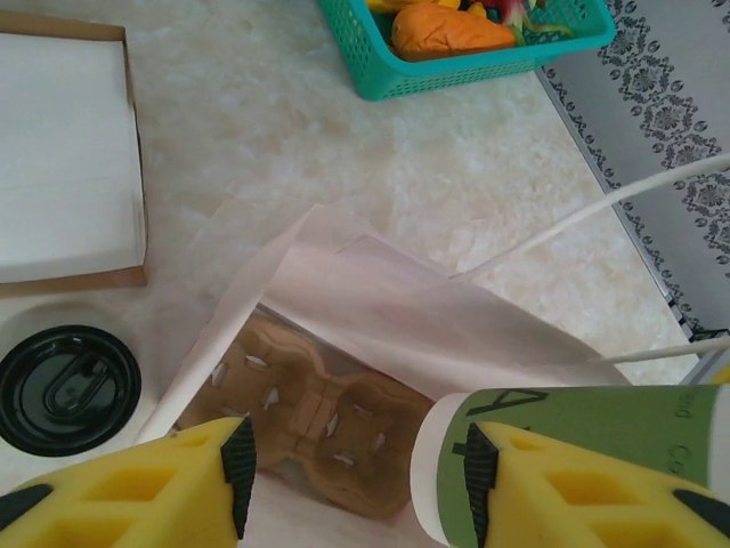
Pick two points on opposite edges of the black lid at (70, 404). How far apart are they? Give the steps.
Physical span ≈ 8.9 cm
Endpoints: (70, 325), (70, 453)
Span in pixels = 453 - 325 = 128 px
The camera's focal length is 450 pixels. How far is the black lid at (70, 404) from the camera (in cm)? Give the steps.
Distance = focal length * physical span / span in pixels = 450 * 8.9 / 128 = 31.3 cm
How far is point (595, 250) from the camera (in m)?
0.589
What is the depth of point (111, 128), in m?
0.360
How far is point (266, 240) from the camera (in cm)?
42.6
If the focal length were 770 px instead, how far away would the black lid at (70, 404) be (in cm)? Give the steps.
Distance = focal length * physical span / span in pixels = 770 * 8.9 / 128 = 53.5 cm
